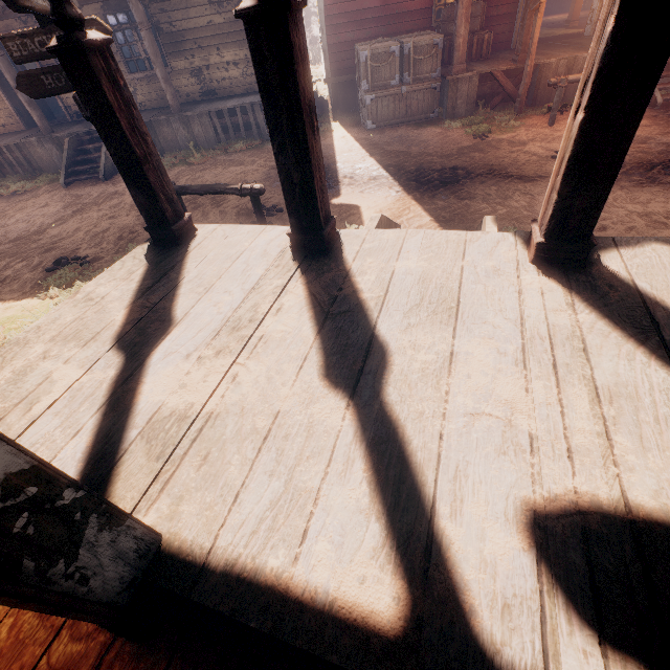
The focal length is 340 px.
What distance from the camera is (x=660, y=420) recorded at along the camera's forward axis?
156cm

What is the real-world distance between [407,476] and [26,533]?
1327 mm

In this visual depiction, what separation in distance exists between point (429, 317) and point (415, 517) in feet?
4.12

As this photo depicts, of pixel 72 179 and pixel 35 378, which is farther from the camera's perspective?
pixel 72 179

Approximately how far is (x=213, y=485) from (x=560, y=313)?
2.25 meters

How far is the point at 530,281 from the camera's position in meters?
2.37

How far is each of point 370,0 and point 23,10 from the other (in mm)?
9689

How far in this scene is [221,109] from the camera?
9.89m

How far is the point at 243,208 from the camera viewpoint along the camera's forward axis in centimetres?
662

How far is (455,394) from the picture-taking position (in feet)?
5.86

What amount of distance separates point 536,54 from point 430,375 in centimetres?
1173

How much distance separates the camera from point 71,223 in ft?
23.7

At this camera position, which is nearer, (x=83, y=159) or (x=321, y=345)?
(x=321, y=345)

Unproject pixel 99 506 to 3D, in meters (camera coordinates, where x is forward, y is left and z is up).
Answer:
(1.16, 0.81, -0.59)

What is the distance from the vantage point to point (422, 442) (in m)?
1.62

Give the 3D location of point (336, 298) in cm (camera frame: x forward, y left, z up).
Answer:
(253, -1, 27)

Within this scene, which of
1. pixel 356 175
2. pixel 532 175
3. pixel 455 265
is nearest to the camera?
pixel 455 265

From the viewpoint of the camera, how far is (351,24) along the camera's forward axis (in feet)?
32.8

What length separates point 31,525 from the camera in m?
0.96

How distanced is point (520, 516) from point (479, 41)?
1257 cm

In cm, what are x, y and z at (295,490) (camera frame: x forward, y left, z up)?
(152, 18, -71)

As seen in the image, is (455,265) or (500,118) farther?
(500,118)

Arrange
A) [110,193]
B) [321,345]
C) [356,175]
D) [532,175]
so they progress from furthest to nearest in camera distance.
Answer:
1. [110,193]
2. [356,175]
3. [532,175]
4. [321,345]
